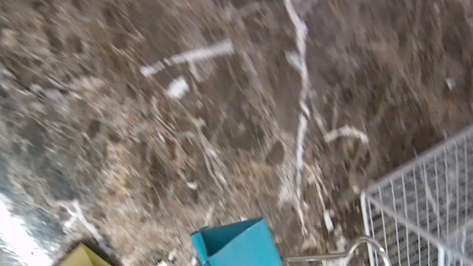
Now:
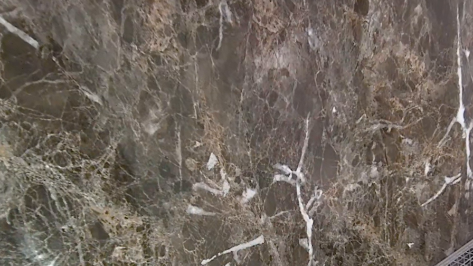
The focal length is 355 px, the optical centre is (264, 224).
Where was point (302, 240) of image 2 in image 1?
[291, 56]
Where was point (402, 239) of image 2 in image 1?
[439, 73]
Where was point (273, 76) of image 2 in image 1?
out of view
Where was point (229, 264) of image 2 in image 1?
[184, 80]
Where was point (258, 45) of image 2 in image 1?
out of view
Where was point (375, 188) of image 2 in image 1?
out of view
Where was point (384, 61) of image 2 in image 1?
out of view
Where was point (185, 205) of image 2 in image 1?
out of view
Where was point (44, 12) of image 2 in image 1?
out of view
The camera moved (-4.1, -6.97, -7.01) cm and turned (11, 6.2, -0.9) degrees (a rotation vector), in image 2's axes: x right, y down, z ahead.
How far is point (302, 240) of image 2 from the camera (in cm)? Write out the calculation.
Same point in image 1: (291, 56)
Lens distortion: small, but non-square pixels can throw off triangulation
Estimated depth ≈ 31.6 cm
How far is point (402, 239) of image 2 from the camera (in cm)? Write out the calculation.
Same point in image 1: (439, 73)
Lens distortion: small, but non-square pixels can throw off triangulation
Estimated depth ≈ 39.0 cm
